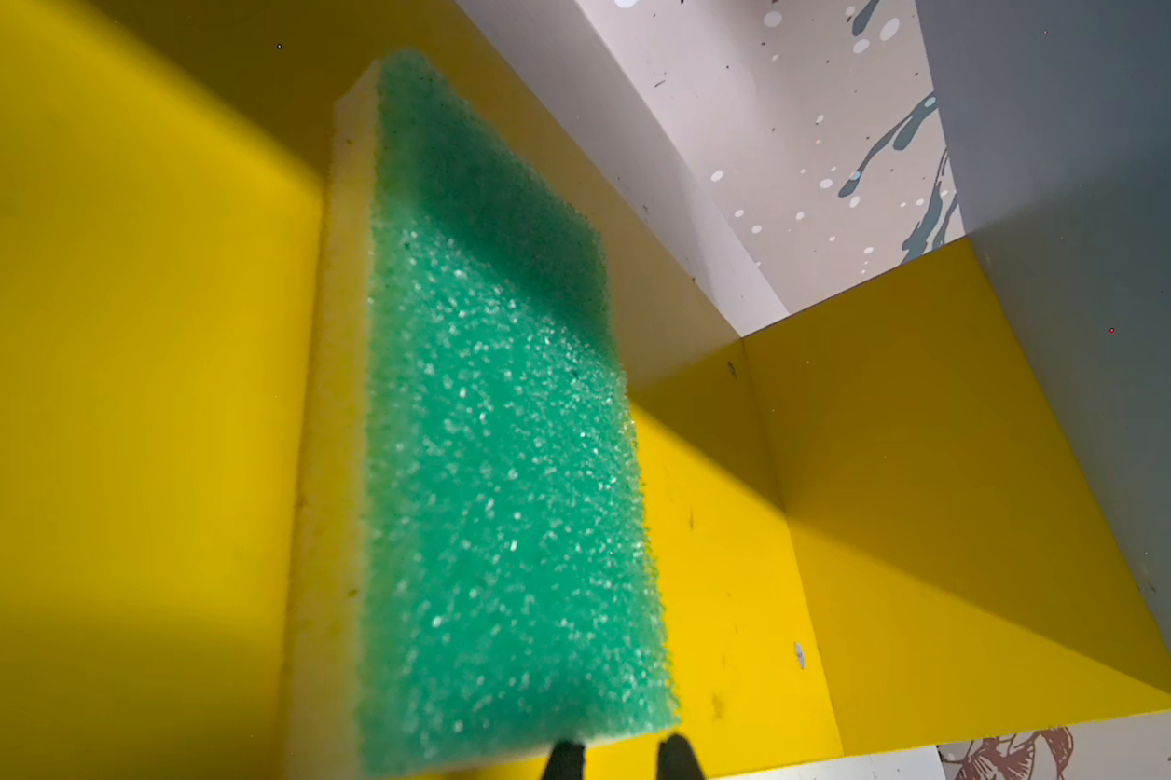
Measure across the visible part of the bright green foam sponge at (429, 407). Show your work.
True span: about 11.1 cm
Edge pixels: (379, 63), (482, 761)
Span in the image = sqrt((482 - 379)^2 + (761 - 63)^2) = 706 px
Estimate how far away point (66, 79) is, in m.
0.083
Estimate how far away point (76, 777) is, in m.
0.062
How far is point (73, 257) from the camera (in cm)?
7.6
